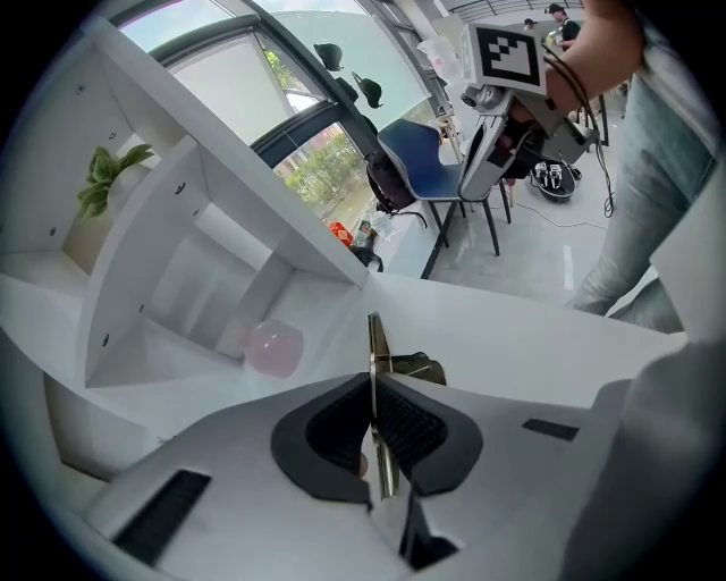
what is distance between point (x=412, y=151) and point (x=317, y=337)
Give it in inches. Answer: around 39 inches
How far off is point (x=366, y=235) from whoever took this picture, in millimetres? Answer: around 909 millimetres
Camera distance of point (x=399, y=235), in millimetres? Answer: around 843 millimetres
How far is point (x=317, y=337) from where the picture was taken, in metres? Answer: around 0.23 metres
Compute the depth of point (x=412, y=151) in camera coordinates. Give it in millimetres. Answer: around 732 millimetres
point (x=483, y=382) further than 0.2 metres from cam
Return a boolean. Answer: false
